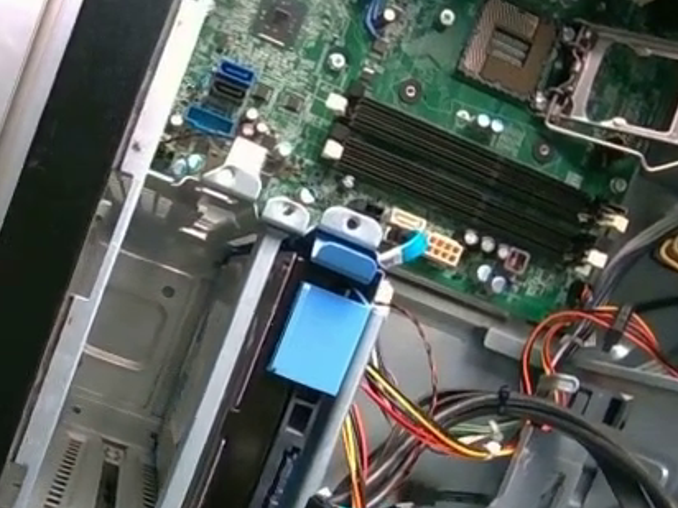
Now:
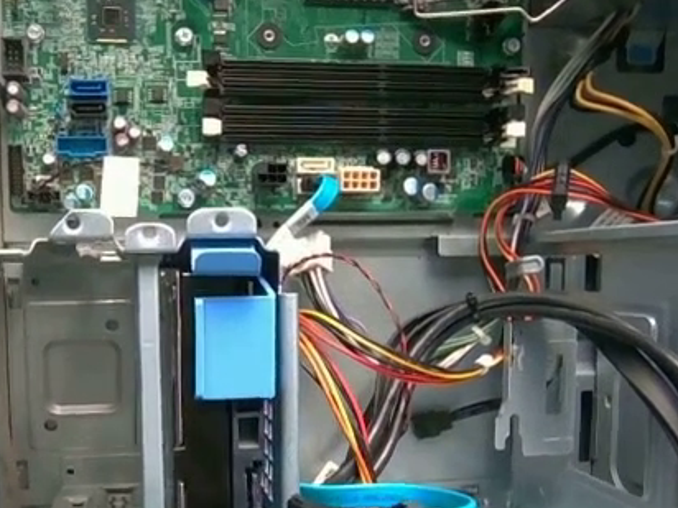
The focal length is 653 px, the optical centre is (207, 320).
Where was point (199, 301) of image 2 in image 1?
[307, 286]
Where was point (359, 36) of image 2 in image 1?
[489, 123]
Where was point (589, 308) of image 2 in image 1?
[610, 438]
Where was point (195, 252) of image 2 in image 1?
[319, 242]
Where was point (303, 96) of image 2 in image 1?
[420, 155]
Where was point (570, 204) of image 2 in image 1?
[617, 345]
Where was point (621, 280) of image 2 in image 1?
[645, 426]
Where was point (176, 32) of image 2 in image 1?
[331, 55]
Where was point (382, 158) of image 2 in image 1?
[469, 238]
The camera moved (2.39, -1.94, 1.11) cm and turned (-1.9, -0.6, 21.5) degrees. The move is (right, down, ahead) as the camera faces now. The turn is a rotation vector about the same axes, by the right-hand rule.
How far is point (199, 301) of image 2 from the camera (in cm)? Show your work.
In image 1: (307, 286)
Lens distortion: small
With the camera's turn undone = (307, 286) rotated by (1.9, 0.6, -21.5) degrees = (291, 229)
Disparity in x = 291 − 199 = 92 px
Pixels from centre = 291 − 207 = 84 px
Depth = (focal length × move right − pixels from centre × move ahead) / disparity = (653 × 2.39 − 84 × 1.11) / 92 = (1560.67 − 93.24) / 92 = 1467.43 / 92 = 16.0 cm
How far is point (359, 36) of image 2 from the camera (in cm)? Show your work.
In image 1: (489, 123)
Lens distortion: small
With the camera's turn undone = (489, 123) rotated by (1.9, 0.6, -21.5) degrees = (403, 6)
Disparity in x = 403 − 359 = 44 px
Pixels from centre = 403 − 207 = 196 px
Depth = (focal length × move right − pixels from centre × move ahead) / disparity = (653 × 2.39 − 196 × 1.11) / 44 = (1560.67 − 217.56) / 44 = 1343.11 / 44 = 30.5 cm
